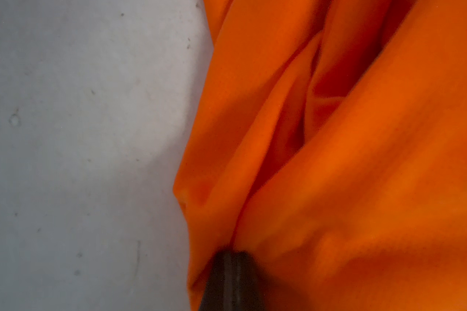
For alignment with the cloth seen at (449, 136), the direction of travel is right.
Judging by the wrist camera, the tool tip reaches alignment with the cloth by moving up.
